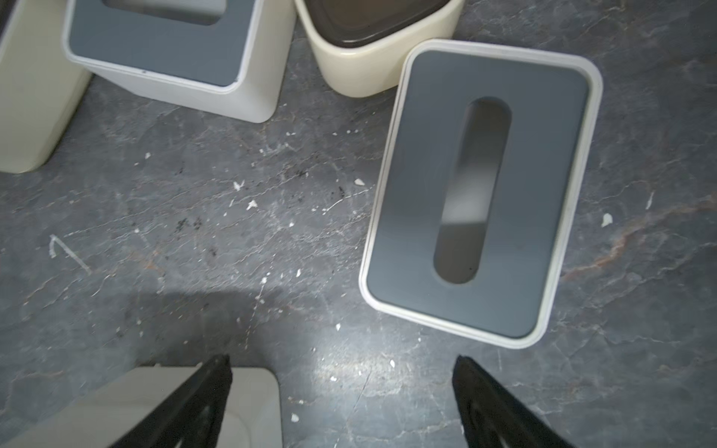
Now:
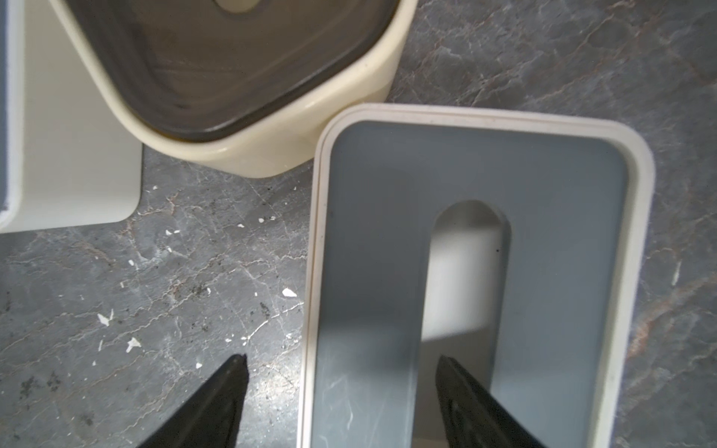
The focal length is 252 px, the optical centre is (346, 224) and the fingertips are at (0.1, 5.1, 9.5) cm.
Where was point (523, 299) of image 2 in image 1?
[514, 160]
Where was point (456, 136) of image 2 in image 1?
[484, 61]
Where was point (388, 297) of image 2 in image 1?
[433, 151]
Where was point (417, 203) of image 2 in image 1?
[457, 97]
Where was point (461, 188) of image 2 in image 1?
[483, 89]
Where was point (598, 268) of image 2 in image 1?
[564, 144]
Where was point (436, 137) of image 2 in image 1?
[472, 61]
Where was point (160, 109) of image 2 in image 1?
[325, 25]
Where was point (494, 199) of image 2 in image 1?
[504, 95]
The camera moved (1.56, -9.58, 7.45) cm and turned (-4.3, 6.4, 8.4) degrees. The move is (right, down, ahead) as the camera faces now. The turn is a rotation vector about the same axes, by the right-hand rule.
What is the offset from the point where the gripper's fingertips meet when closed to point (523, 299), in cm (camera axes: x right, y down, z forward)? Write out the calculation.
Match in image 1: (514, 160)
Lens distortion: small
With the camera's turn undone = (514, 160) rotated by (4.3, -6.4, -8.4) degrees = (468, 123)
Shift in y = 123 − 299 = -176 px
Pixels from centre = 123 − 224 = -101 px
Depth = (focal length × move down − pixels from centre × move ahead) ÷ shift = (252 × (-9.58) − (-101) × 7.45) ÷ (-176) = (-2414.16 − (-752.45)) ÷ (-176) = -1661.71 ÷ (-176) = 9.4 cm
Right of the camera ≈ 6.7 cm
Down from the camera ≈ 2.6 cm
From the fingertips = (right, down, depth) − fingertips = (6.7, 2.6, 9.4) − (0.1, 5.1, 9.5) = (6.6, -2.5, -0.1) cm
Between the fingers? no
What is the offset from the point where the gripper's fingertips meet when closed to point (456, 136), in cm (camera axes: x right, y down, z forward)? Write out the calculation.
Match in image 1: (484, 61)
Lens distortion: small, but non-square pixels can throw off triangulation
Depth ≈ 9.6 cm
Right of the camera ≈ 4.3 cm
Down from the camera ≈ -3.2 cm
From the fingertips = (right, down, depth) − fingertips = (4.3, -3.2, 9.6) − (0.1, 5.1, 9.5) = (4.2, -8.3, 0.1) cm
Between the fingers? no
